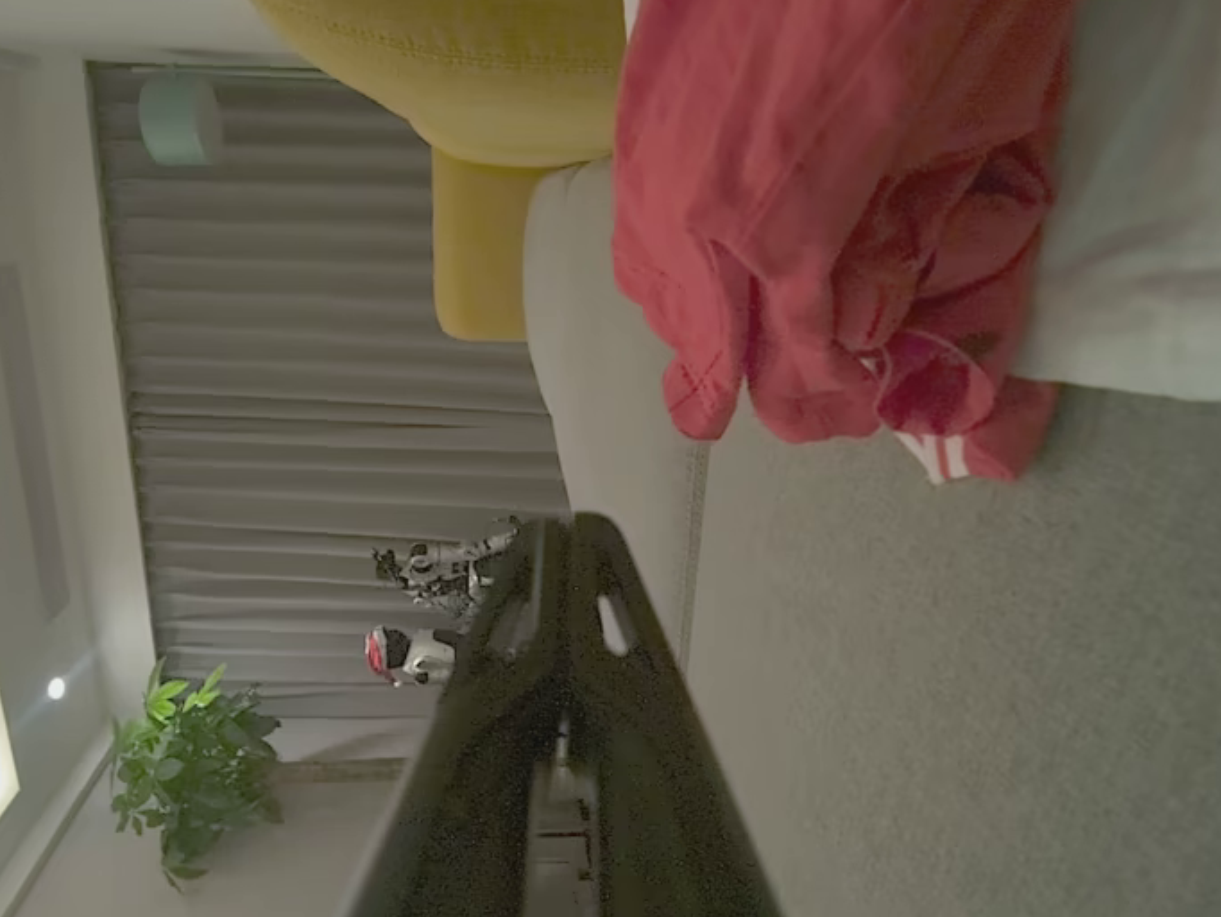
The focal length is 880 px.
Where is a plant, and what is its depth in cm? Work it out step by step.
Pixel: (194, 763)
Edges: (115, 815), (261, 712)
Size in pixels = √((261 − 115)² + (815 − 712)²) = 179 px
Actual size ≈ 69.7 cm
Depth = focal length × actual size ÷ size in pixels = 880 × 69.7 ÷ 179 = 342.7 cm
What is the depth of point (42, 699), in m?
3.925
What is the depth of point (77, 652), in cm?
422.0
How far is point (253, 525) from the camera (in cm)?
416.2
